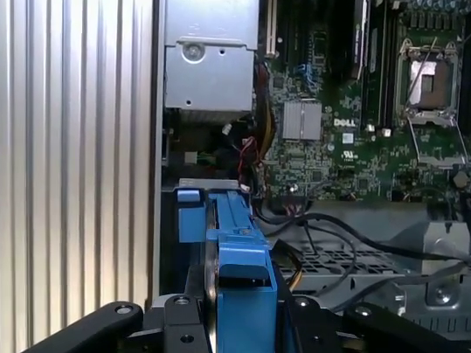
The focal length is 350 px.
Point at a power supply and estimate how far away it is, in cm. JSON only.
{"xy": [208, 60], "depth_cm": 24.3}
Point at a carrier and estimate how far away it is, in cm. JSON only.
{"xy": [238, 261], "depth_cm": 12.2}
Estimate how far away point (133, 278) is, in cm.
42.1
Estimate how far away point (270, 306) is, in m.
0.121
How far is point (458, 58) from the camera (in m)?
0.413
